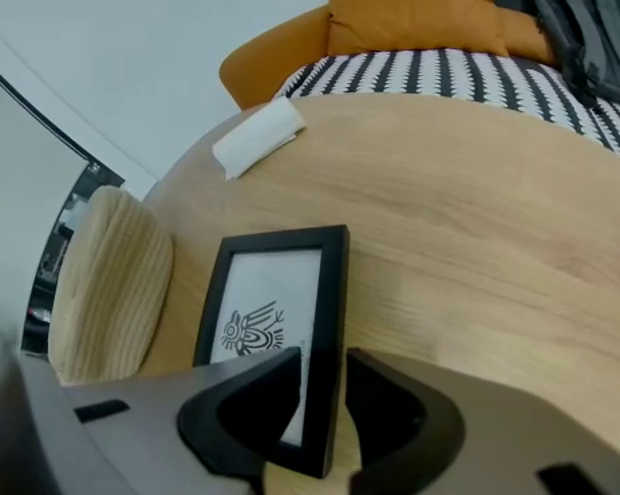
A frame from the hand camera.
- Estimate the camera's range to the point at [422, 163]. (Unit: meters)
- 0.142 m, roughly.
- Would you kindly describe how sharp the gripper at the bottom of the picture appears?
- The gripper appears somewhat blurry and out of focus.
- Tell me if the point at [259, 135] is farther away than the point at [362, 248]. Yes or no?
- yes
- If I'm looking through this camera, how far away is the point at [235, 106] in meters?
- Its depth is about 1.046 m.
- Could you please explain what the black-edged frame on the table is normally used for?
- It is normally used for displaying a picture or photo.
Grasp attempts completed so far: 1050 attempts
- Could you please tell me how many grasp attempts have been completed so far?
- So far, 1050 grasp attempts have been completed.
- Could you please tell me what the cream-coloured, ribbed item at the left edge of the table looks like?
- It looks like a knitted beanie hat.
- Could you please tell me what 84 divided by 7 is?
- It is 12.
- For this image, determine the depth of the point at [142, 288]. (Unit: meters)
- Roughly 0.172 m from the viewpoint.
